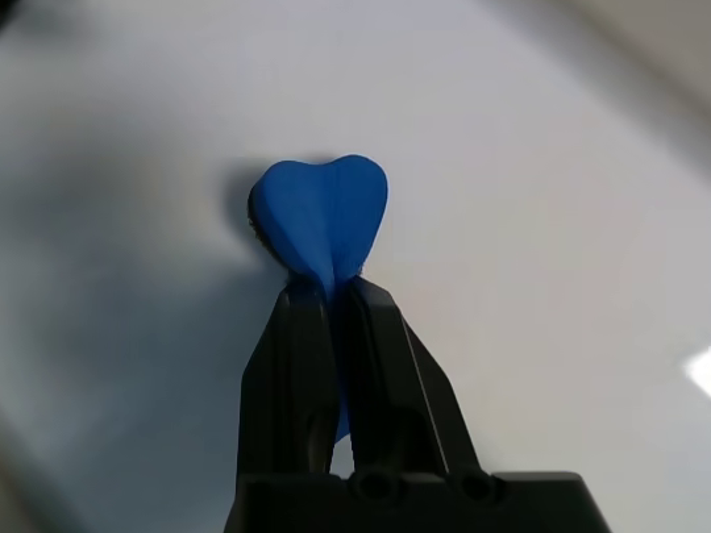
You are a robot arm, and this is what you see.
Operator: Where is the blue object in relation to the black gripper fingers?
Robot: The blue object is pinched between the black gripper fingers.
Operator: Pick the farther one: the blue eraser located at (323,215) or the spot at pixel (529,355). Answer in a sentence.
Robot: The spot at pixel (529,355) is more distant.
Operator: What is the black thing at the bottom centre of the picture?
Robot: It is a two-fingered gripper.
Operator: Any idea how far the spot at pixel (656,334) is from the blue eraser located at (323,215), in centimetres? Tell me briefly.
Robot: Close to 11.2 centimeters.
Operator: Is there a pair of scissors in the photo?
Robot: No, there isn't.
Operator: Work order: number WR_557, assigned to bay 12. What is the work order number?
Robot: WR_557
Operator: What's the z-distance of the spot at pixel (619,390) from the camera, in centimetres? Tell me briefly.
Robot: Estimated at 16.6 centimeters.
